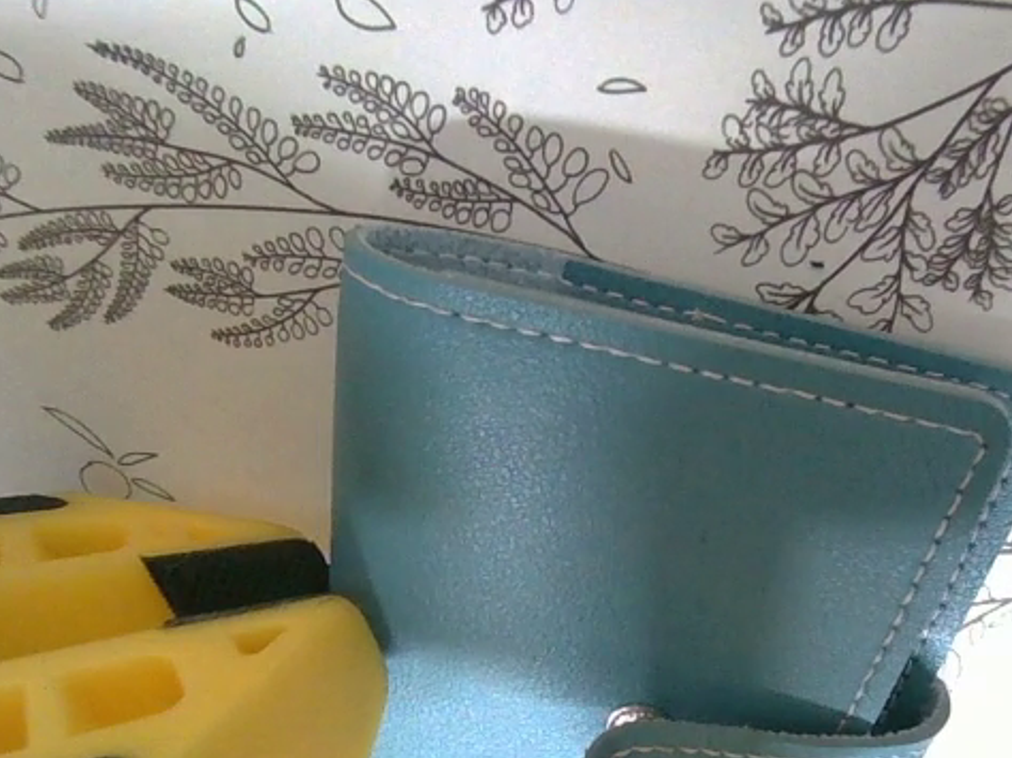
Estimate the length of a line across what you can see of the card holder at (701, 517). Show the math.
True span ≈ 7.8 cm
Edge pixels: (333, 546), (986, 568)
Apparent span = √((986 − 333)² + (568 − 546)²) = 653 px
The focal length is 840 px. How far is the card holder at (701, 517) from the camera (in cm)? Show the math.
Distance from the camera = focal length × true span / apparent span = 840 × 7.8 / 653 = 10.0 cm
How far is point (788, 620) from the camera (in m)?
0.10
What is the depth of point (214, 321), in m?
0.11
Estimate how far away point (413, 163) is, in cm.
9.7
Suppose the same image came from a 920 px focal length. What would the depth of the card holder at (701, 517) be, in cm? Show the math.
Distance from the camera = focal length × true span / apparent span = 920 × 7.8 / 653 = 11.0 cm
